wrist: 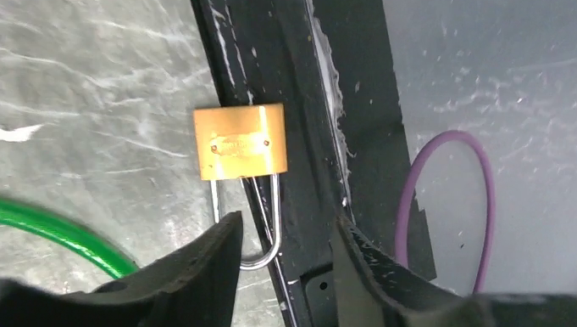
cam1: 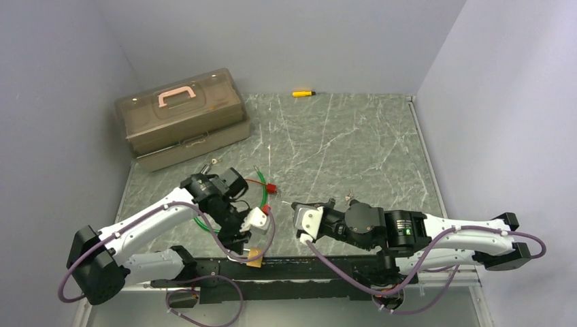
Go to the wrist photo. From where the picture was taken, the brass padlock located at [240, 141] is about 23.1 centimeters away.
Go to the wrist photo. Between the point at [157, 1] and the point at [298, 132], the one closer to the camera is the point at [157, 1].
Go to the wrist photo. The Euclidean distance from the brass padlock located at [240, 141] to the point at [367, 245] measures 13.8 centimeters.
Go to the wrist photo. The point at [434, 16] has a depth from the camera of 27.1 centimeters.
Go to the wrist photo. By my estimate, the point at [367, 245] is 10.9 centimeters from the camera.
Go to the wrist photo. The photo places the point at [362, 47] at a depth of 25.7 centimeters.
